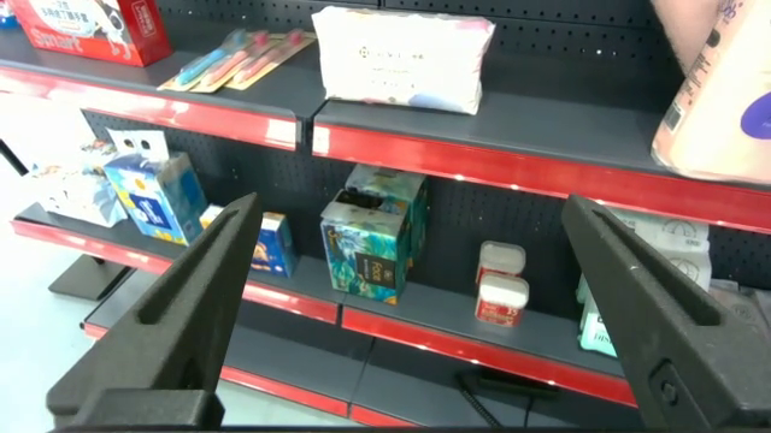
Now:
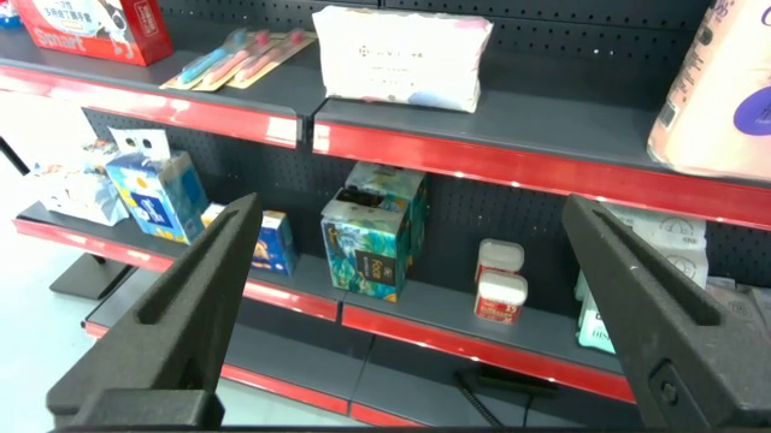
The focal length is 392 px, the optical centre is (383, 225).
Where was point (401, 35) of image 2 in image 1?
[402, 36]
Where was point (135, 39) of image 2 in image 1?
[133, 39]
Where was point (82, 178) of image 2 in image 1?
[80, 179]
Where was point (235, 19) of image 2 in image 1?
[234, 19]
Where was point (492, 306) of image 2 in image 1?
[493, 308]
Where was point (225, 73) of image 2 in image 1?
[224, 75]
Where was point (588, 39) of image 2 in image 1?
[591, 39]
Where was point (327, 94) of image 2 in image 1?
[326, 96]
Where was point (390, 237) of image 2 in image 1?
[391, 240]
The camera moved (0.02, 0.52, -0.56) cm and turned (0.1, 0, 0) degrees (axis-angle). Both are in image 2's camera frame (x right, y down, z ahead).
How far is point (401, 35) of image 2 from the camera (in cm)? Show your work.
Match in image 1: (402, 36)
Lens distortion: small
Corrected for the turn = (402, 36) rotated by (-0.1, 0, 0) degrees = (402, 37)
Disparity in y = 37 - 35 = 2 px, too small to triangulate
Depth by eye ≈ 44.3 cm
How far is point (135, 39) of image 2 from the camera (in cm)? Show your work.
Match in image 1: (133, 39)
Lens distortion: small
Corrected for the turn = (133, 39) rotated by (-0.1, 0, 0) degrees = (133, 40)
Disparity in x = 133 - 135 = -2 px, too small to triangulate
Depth by eye ≈ 56.2 cm
